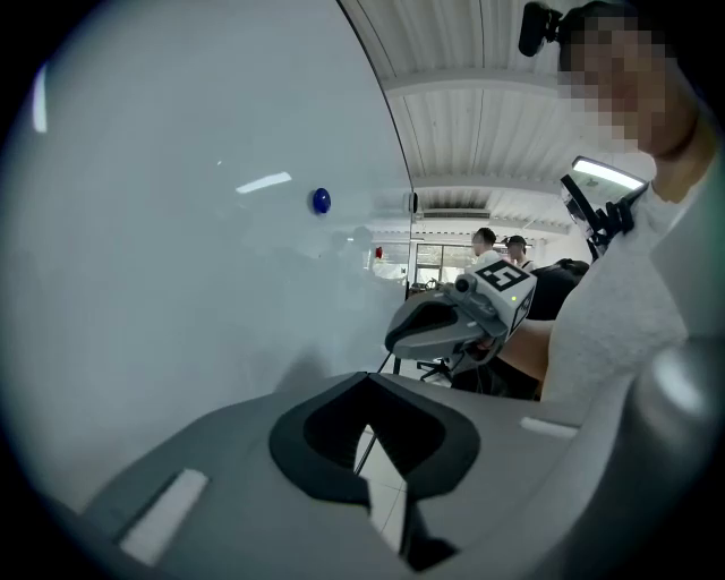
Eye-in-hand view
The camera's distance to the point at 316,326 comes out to 22 cm.
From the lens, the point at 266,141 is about 11 cm away.
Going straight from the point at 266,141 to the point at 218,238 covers 10 cm.
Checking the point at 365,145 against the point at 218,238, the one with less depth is the point at 218,238.
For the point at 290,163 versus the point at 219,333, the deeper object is the point at 290,163.
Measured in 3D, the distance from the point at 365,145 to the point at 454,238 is 521 cm.
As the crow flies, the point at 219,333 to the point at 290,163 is 16 cm.
